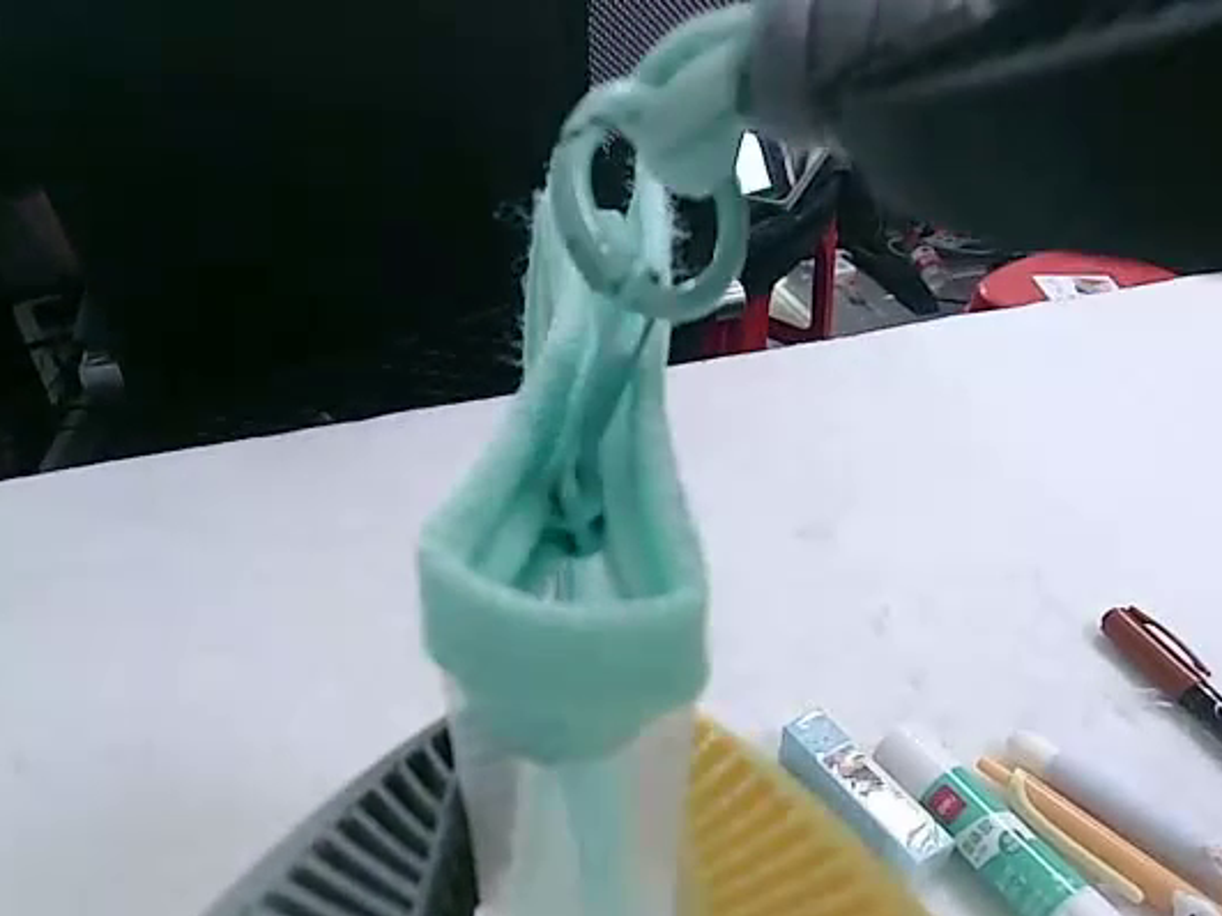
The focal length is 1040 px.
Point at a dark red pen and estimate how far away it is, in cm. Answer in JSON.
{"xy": [1220, 719], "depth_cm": 32.8}
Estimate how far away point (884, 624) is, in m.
0.36
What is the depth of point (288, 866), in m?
0.10
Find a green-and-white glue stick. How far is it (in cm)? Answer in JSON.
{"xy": [999, 845], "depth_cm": 27.9}
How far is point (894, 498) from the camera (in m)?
0.41
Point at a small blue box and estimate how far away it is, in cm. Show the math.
Pixel: (859, 788)
Endpoints: (789, 722), (930, 864)
Size in pixels = √((930 − 789)² + (864 − 722)²) = 200 px
Real size ≈ 5.3 cm
Depth = focal length × real size / size in pixels = 1040 × 5.3 / 200 = 27.6 cm
